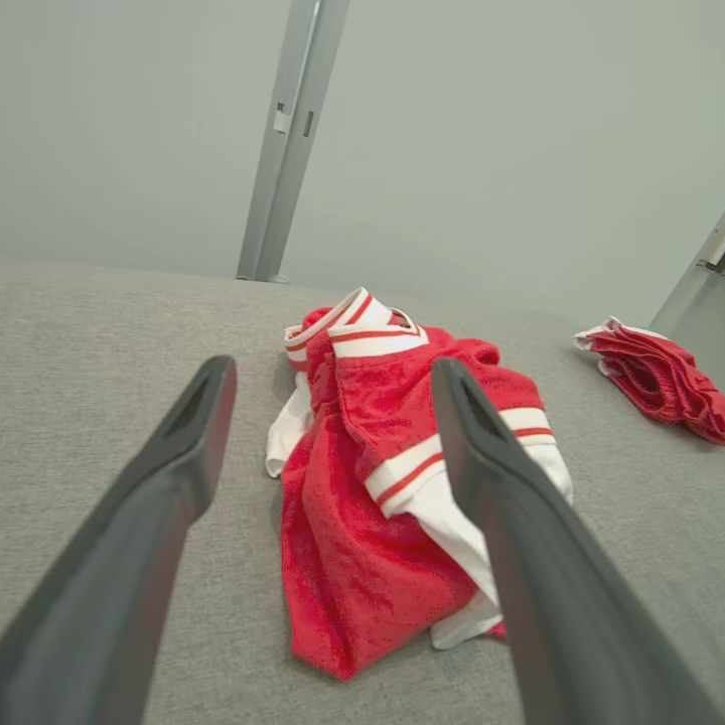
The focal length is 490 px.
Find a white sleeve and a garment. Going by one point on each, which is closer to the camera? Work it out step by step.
White sleeve: at (293, 424), depth ~ 28.0 cm
Garment: at (387, 570), depth ~ 19.1 cm
Depths: 19.1 < 28.0
Closer: garment
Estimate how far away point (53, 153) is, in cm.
61.7
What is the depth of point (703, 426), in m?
0.435
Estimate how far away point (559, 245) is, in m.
0.975
